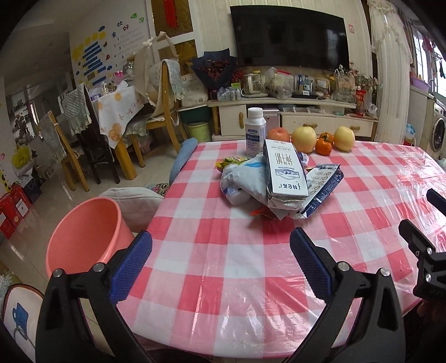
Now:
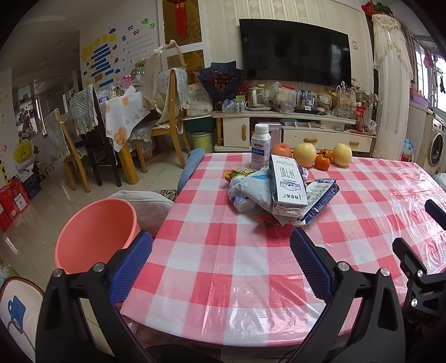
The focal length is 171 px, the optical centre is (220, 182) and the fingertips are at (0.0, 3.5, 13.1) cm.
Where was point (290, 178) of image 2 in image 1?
[287, 165]
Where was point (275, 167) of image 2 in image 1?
[269, 153]
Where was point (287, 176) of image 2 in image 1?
[283, 163]
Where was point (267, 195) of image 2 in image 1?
[262, 185]
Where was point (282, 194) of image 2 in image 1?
[278, 183]
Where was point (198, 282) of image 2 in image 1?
[186, 286]
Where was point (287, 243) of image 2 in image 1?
[286, 239]
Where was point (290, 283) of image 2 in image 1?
[289, 286]
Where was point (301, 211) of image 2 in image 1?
[301, 203]
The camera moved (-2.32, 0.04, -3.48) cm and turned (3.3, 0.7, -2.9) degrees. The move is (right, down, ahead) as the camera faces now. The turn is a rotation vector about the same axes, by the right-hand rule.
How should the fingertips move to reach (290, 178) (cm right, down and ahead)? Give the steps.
In image 1: (287, 165)
Lens distortion: small
Without the rotation = (287, 165) rotated by (-3.3, -0.7, 2.9) degrees = (285, 178)
Disparity in x = 285 - 290 = -5 px, too small to triangulate
Estimated depth ≈ 28.7 cm
Right of the camera ≈ 12.4 cm
Down from the camera ≈ -0.7 cm
From the fingertips = (right, down, depth) - fingertips = (12.4, -0.7, 28.7) - (0.0, 3.5, 13.1) = (12.4, -4.2, 15.6) cm
Would closing now pinch that exact spot? no
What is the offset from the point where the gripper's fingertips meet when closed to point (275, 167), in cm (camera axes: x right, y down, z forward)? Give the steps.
In image 1: (269, 153)
Lens distortion: small
Without the rotation = (269, 153) rotated by (-3.3, -0.7, 2.9) degrees = (268, 166)
Disparity in x = 268 - 275 = -7 px, too small to triangulate
Estimated depth ≈ 30.7 cm
Right of the camera ≈ 10.2 cm
Down from the camera ≈ -2.8 cm
From the fingertips = (right, down, depth) - fingertips = (10.2, -2.8, 30.7) - (0.0, 3.5, 13.1) = (10.2, -6.3, 17.6) cm
Would closing now pinch that exact spot? no
